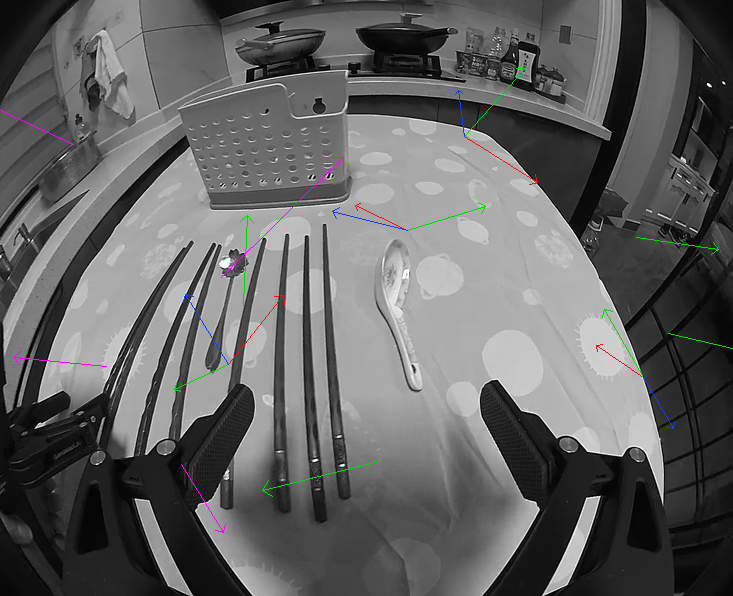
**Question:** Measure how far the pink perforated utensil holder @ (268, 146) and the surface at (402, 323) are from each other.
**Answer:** Going straight from the pink perforated utensil holder @ (268, 146) to the surface at (402, 323) covers 8.8 inches.

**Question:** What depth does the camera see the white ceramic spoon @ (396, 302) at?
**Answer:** The white ceramic spoon @ (396, 302) has a depth from the camera of 8.6 inches.

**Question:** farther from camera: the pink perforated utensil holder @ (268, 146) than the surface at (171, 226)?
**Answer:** No

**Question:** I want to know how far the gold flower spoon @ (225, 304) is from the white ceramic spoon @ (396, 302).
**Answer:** As the crow flies, the gold flower spoon @ (225, 304) to the white ceramic spoon @ (396, 302) is 5.7 inches.

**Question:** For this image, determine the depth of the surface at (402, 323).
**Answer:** Measured from the camera, the surface at (402, 323) is 8.2 inches away.

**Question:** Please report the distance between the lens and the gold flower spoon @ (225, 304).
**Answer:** Looking through the camera, the gold flower spoon @ (225, 304) is about 8.8 inches away.

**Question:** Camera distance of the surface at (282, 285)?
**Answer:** The camera is separated from the surface at (282, 285) by 9.1 inches.

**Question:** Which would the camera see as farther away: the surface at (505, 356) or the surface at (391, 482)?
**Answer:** Of the surface at (505, 356) and the surface at (391, 482), the camera is farther from the surface at (505, 356).

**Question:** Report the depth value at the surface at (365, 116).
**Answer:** Relative to the camera, the surface at (365, 116) sits at a depth of 17.4 inches.

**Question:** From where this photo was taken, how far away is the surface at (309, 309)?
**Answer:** The surface at (309, 309) lies at roughly 8.6 inches from the camera.

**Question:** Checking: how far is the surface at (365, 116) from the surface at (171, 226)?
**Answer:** The Euclidean distance from the surface at (365, 116) to the surface at (171, 226) measures 15.1 inches.

